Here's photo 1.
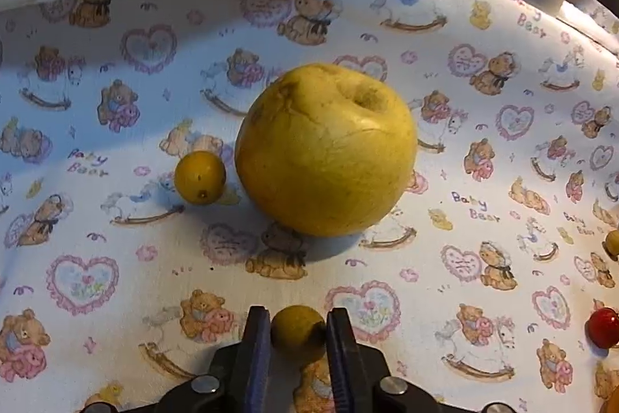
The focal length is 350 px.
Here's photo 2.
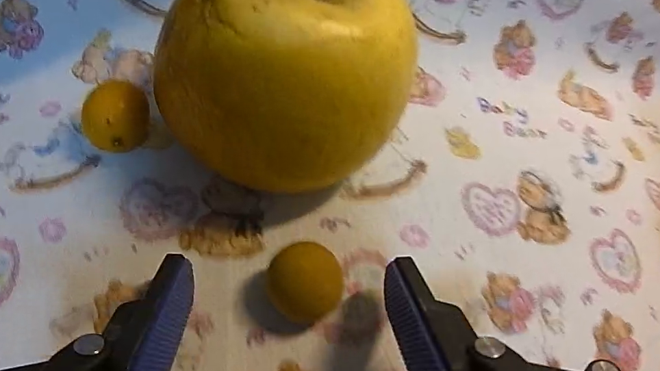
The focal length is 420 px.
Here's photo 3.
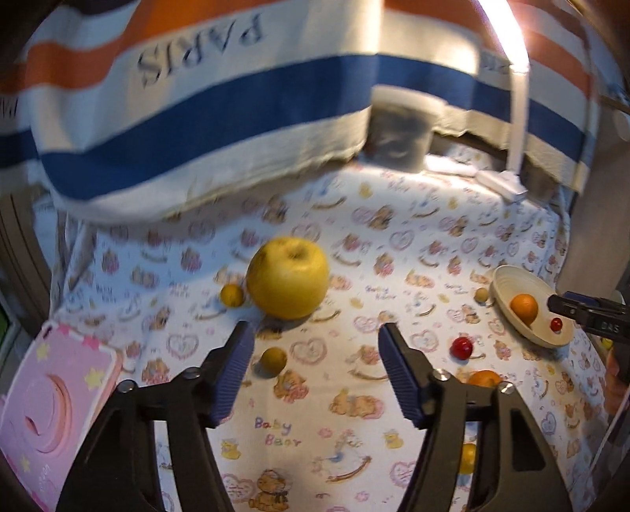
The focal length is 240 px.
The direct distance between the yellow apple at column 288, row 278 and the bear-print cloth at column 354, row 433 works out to 15.3 centimetres.
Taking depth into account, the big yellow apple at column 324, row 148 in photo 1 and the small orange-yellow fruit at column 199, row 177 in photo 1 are 6.9 centimetres apart.
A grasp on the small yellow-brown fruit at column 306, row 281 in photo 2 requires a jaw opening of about 2.4 centimetres.
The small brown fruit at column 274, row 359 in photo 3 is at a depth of 19.8 centimetres.
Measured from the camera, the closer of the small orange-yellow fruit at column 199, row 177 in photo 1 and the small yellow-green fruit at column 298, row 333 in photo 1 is the small yellow-green fruit.
